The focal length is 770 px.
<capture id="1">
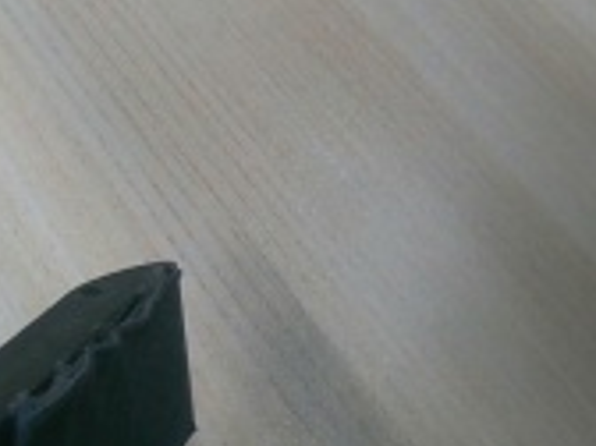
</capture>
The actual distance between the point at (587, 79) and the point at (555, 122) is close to 1.1 centimeters.
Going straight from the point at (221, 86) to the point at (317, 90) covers 1.7 centimeters.
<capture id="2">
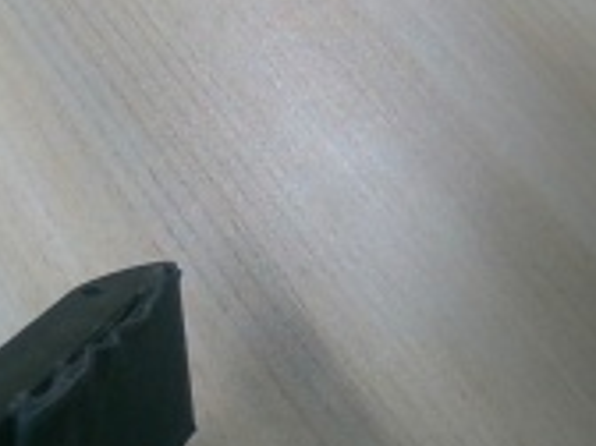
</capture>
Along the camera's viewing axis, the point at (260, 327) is 12.0 centimeters out.
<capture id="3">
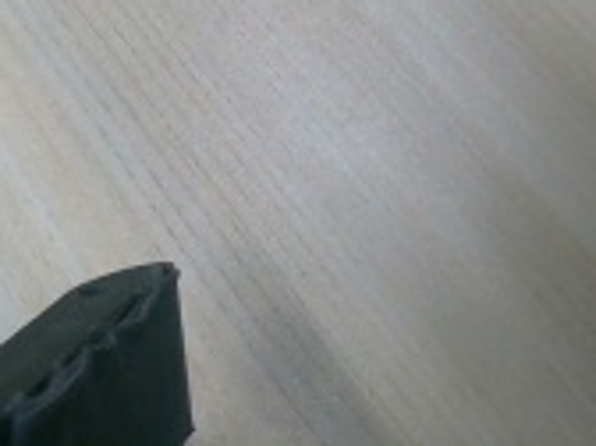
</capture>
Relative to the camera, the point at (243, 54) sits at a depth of 14.2 centimeters.
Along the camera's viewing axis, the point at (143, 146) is 13.6 centimeters out.
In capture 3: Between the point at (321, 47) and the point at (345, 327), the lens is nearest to the point at (345, 327).
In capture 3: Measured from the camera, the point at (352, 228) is 12.5 centimeters away.
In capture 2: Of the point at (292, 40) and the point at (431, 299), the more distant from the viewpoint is the point at (292, 40).
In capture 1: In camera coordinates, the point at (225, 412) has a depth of 11.6 centimeters.
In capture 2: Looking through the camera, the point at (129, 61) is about 14.3 centimeters away.
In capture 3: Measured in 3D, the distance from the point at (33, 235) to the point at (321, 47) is 5.7 centimeters.
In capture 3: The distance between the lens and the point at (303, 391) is 11.5 centimeters.
